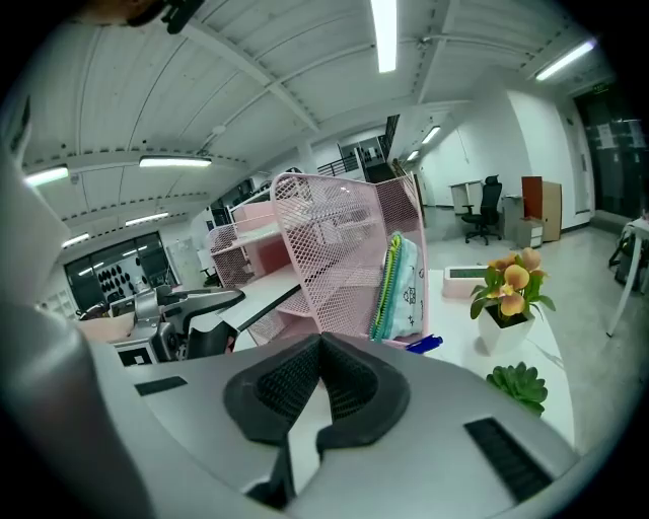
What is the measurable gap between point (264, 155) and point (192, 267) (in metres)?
4.474

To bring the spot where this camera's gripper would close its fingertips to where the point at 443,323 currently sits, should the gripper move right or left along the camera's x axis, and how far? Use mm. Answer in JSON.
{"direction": "right", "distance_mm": 236}

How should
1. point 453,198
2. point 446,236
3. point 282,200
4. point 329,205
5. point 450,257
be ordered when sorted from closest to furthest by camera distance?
point 282,200, point 329,205, point 450,257, point 446,236, point 453,198

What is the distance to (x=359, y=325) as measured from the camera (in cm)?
19.0

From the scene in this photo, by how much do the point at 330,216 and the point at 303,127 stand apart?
3496mm

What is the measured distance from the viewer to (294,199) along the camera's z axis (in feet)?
0.428

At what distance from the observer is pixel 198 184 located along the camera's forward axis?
3163 mm

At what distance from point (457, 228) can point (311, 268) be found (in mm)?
3831

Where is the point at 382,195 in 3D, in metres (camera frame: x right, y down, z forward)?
(0.141, -0.146, 0.336)

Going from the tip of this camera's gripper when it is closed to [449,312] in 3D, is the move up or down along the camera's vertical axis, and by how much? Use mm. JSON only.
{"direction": "down", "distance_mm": 63}

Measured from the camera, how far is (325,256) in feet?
0.507

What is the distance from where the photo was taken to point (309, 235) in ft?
0.461

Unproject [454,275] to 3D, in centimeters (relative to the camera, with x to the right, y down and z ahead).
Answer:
(30.6, 4.3, 29.1)

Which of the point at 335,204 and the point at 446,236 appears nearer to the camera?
the point at 335,204

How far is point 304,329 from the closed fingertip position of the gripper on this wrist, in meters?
0.269

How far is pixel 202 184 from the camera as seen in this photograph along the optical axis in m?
3.273

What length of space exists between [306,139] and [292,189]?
3.471m

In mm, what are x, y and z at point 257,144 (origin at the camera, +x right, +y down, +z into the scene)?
(-1378, -2337, 2620)

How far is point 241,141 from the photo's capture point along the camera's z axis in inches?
91.06

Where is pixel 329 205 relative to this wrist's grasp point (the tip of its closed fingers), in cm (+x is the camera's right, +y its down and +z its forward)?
(1.4, -11.3, 6.7)

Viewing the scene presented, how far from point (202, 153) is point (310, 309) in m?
2.917

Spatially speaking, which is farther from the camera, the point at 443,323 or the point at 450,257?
the point at 450,257

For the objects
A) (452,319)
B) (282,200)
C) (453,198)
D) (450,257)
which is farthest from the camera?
(453,198)

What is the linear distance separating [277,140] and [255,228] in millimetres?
3493

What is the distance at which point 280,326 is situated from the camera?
36.3 centimetres

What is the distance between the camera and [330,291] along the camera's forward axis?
0.504 ft

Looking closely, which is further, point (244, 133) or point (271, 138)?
point (271, 138)
